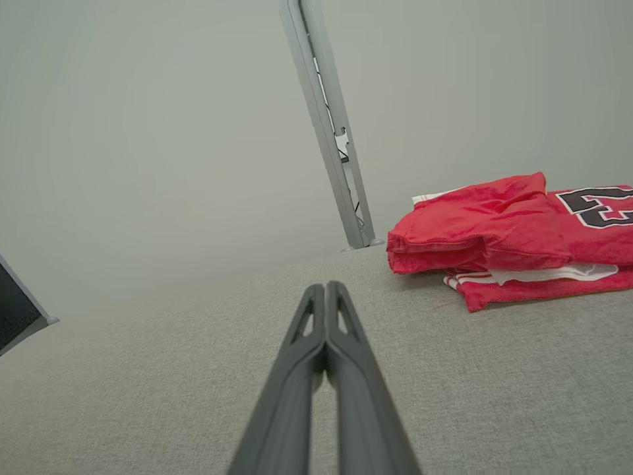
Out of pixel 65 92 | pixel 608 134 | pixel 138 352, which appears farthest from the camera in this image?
pixel 65 92

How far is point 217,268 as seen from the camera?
847mm

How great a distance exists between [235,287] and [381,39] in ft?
1.677

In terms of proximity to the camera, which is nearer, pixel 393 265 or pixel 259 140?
pixel 393 265

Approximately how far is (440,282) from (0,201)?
1.082 meters

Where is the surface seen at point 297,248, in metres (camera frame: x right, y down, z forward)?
(-0.048, 0.028, 0.798)

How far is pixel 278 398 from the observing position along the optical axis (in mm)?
62

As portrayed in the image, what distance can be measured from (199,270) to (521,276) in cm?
76.6

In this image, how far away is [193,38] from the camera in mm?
640

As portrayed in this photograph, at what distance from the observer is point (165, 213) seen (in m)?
0.798

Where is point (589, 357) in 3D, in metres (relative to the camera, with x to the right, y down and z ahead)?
(0.178, 0.078, 0.199)

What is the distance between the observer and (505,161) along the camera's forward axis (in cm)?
66.6

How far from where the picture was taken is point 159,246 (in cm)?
83.9

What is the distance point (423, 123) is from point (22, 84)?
33.45 inches

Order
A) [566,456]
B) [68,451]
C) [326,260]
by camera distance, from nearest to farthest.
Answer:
[566,456]
[68,451]
[326,260]

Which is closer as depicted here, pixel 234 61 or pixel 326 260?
pixel 326 260

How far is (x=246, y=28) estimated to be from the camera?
62.4 centimetres

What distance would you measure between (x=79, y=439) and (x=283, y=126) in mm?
599

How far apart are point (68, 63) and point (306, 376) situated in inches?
34.54

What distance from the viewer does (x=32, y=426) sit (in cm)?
30.0

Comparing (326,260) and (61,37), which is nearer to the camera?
(326,260)

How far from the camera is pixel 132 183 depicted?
0.775 metres

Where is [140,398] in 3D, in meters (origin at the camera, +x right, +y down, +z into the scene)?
(-0.164, 0.149, 0.290)
